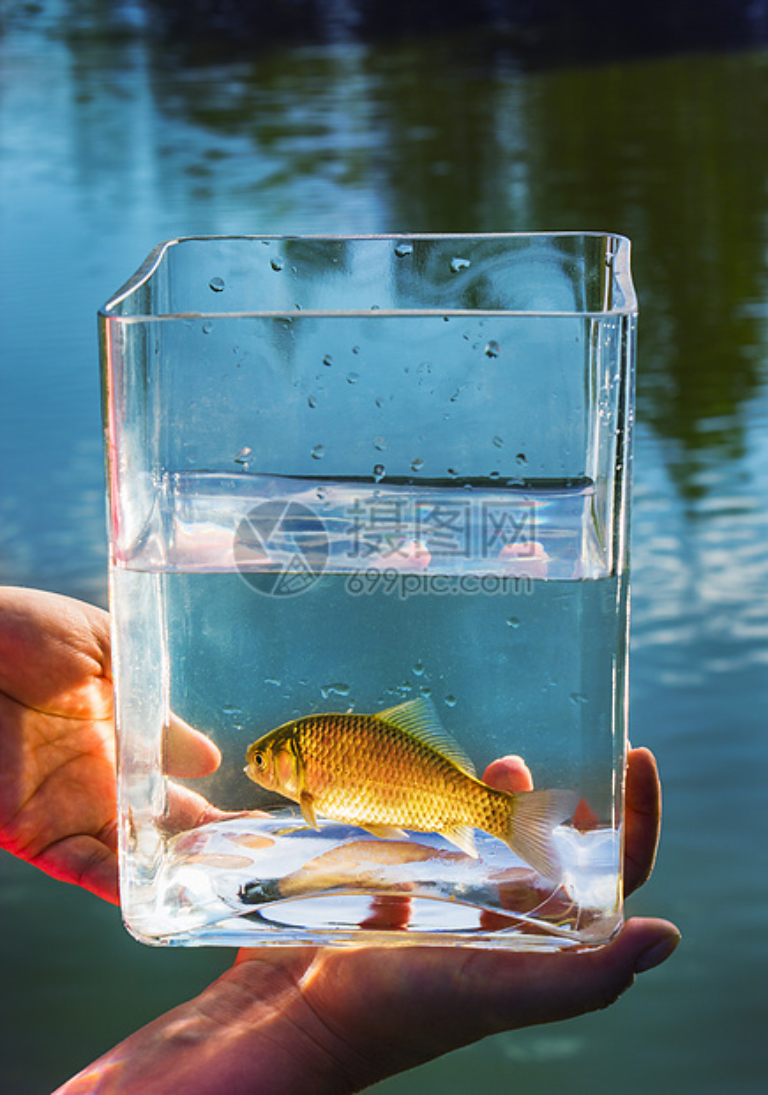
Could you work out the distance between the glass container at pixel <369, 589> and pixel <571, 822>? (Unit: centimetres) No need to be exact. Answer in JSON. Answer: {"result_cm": 9}
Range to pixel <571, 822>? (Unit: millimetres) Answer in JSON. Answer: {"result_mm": 605}
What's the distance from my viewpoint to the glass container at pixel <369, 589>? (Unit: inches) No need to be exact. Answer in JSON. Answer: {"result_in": 23}
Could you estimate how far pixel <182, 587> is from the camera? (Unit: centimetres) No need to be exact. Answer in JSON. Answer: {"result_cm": 60}
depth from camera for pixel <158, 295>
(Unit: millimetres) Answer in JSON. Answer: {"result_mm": 644}
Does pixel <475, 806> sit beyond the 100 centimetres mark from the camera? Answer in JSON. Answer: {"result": false}
